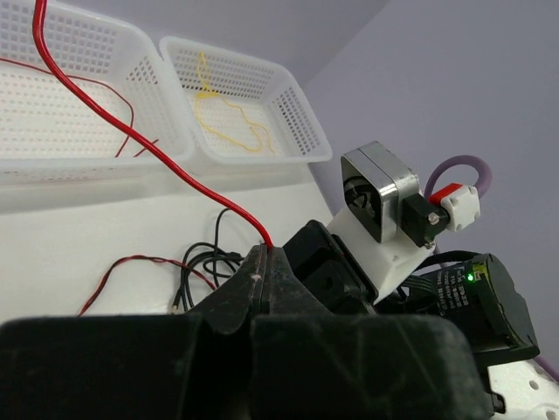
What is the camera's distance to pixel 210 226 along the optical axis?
0.59 m

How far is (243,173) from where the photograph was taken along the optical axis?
702mm

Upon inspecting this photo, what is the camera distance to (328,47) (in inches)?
31.69

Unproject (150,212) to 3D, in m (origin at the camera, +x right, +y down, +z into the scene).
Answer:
(-0.206, -0.004, 0.534)

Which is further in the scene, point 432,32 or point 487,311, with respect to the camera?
point 432,32

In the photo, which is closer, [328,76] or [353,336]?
[353,336]

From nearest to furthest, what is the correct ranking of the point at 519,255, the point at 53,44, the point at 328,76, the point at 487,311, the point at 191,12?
1. the point at 487,311
2. the point at 53,44
3. the point at 191,12
4. the point at 519,255
5. the point at 328,76

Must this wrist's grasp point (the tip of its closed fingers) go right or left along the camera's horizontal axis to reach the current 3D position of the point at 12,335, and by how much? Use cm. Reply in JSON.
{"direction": "left", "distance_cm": 2.1}

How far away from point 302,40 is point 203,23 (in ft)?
0.78

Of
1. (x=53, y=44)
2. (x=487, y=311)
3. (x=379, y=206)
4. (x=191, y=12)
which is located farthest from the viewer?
(x=191, y=12)

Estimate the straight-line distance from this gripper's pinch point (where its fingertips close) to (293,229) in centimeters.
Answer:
58.0

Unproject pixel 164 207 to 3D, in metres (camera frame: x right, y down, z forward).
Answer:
(-0.191, -0.012, 0.554)

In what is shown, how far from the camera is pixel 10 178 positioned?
1.329ft

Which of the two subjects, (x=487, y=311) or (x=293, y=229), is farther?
(x=293, y=229)

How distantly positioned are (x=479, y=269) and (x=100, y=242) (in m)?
0.45

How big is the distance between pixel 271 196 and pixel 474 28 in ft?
1.66

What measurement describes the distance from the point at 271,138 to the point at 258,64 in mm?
166

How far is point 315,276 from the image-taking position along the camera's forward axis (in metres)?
0.18

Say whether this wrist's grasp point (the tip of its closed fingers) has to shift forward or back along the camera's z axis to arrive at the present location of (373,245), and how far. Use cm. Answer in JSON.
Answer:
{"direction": "forward", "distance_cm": 4.6}

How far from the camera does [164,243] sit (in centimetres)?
52.5

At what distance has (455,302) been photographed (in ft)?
0.68

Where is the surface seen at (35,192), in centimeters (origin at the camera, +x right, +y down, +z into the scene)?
(-32.1, -2.9, 44.1)

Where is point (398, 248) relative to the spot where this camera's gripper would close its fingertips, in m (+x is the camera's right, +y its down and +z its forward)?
(0.071, 0.002, 0.040)

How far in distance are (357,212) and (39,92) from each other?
533 millimetres

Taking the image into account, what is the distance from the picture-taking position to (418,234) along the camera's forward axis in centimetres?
17.6

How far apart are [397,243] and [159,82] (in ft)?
1.61

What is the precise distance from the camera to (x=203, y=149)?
1.718 ft
